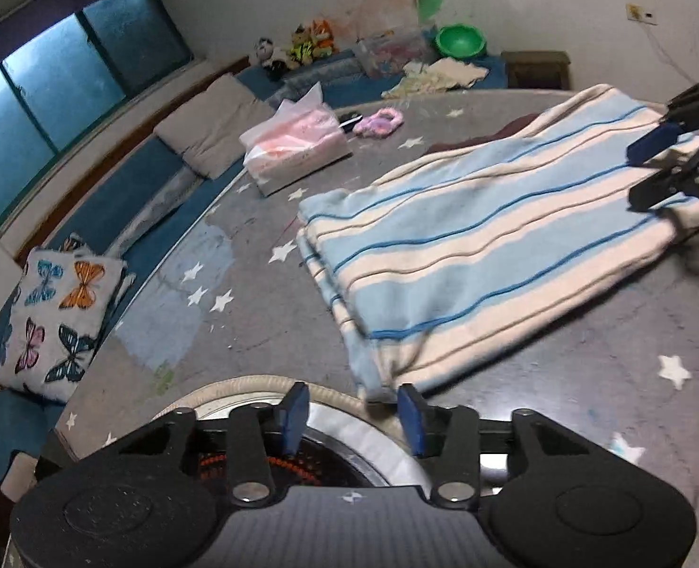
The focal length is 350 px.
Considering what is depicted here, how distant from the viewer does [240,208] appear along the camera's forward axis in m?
0.430

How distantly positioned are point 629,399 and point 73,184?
2.515 meters

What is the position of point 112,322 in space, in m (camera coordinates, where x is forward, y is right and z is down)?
(1.079, -0.875, 0.129)

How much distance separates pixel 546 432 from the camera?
0.078 metres

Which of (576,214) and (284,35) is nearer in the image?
(576,214)

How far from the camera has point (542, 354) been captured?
166 millimetres

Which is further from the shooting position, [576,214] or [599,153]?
[599,153]

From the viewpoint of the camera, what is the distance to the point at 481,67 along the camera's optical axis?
4.230ft

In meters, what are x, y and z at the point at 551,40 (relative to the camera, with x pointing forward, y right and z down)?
(1.243, 1.014, -1.266)

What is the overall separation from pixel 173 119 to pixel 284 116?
153.1 centimetres

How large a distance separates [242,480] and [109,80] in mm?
2911

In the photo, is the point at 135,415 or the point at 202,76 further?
the point at 202,76

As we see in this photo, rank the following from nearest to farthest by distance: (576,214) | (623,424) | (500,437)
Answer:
(500,437) → (623,424) → (576,214)

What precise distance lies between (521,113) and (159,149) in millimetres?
1763

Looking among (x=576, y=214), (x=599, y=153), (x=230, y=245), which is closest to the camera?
(x=576, y=214)

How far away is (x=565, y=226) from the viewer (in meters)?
0.201

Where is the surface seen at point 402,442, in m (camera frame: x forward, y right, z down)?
(0.168, 0.027, 0.082)

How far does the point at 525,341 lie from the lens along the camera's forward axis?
0.575ft

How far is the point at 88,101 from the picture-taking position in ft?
5.634

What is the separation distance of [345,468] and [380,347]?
0.070 metres

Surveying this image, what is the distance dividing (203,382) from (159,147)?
5.756 feet

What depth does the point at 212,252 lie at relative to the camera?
1.244 ft

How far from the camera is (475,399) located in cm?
16.6
